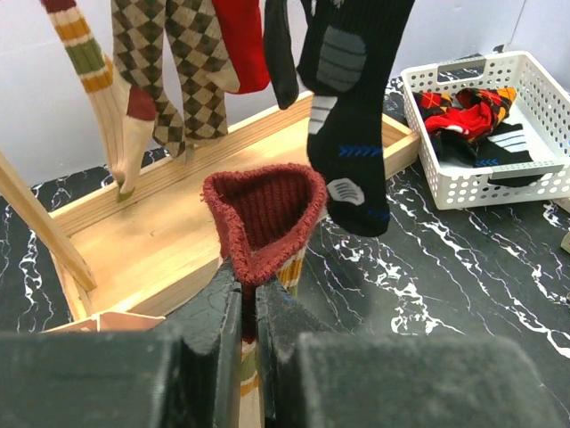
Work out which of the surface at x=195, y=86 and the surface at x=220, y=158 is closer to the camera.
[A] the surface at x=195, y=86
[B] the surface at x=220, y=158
A
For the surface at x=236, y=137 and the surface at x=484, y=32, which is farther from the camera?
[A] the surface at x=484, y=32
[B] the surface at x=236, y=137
A
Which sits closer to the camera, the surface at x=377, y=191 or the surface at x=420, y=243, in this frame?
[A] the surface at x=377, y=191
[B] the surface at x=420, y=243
A
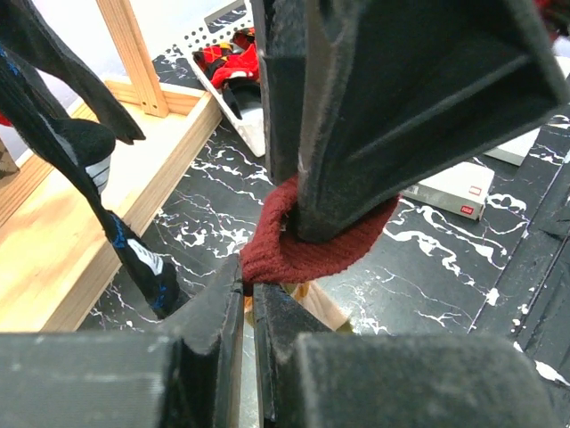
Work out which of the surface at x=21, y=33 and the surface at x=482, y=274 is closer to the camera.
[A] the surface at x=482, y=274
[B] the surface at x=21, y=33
B
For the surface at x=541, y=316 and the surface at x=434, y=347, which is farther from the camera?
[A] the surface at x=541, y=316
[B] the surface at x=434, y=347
A
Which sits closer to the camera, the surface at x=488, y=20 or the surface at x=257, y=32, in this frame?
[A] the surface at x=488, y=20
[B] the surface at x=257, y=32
A
